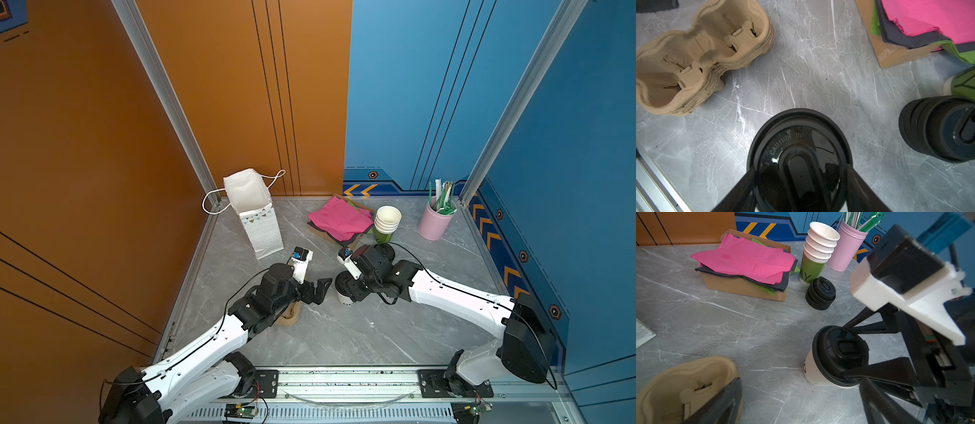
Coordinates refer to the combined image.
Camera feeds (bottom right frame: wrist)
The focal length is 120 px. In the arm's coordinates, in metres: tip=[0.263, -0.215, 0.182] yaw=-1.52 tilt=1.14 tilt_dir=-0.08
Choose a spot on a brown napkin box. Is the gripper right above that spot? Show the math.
Brown napkin box: pixel (745, 288)
Going straight down, the gripper lands at: (775, 401)
Offset right in the picture ≈ -0.107 m
Offset up in the picture ≈ 0.229 m
Picture right, in the arm's axes = (cos(yaw), sin(yaw)) = (cos(-1.52), sin(-1.52)) = (0.051, -0.999)
Picture up, in the arm's axes = (-sin(yaw), cos(yaw)) = (0.999, 0.051)
Move = offset right × picture right + offset up × picture up = -0.107 × (0.051, -0.999) + 0.229 × (0.999, 0.051) = (0.223, 0.119) m
Goal = tip + move = (0.263, -0.215) + (0.223, 0.119) = (0.486, -0.096) m
Length of the move = √(0.223² + 0.119²) = 0.253 m
Lined up (within 0.02 m)? 0.253 ≥ 0.02, so no
